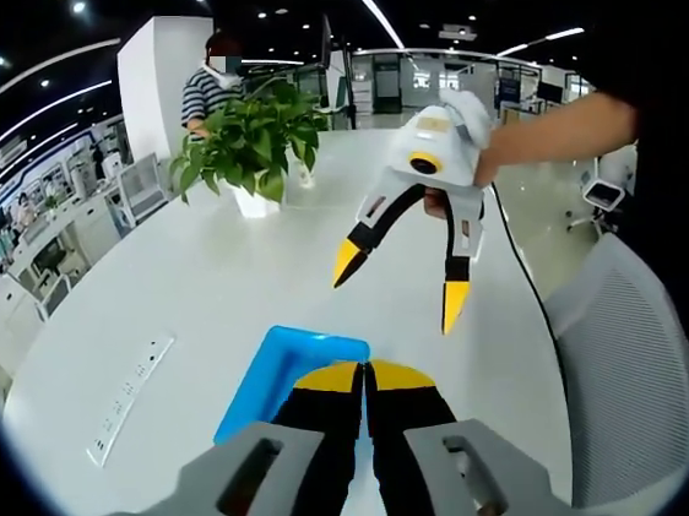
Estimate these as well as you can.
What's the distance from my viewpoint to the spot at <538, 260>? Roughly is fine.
1.5 m
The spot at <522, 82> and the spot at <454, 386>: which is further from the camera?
the spot at <522, 82>
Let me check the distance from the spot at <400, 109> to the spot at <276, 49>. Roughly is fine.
3.2 m
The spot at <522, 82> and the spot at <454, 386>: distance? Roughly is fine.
6.5 m
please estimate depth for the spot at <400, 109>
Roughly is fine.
5.2 m
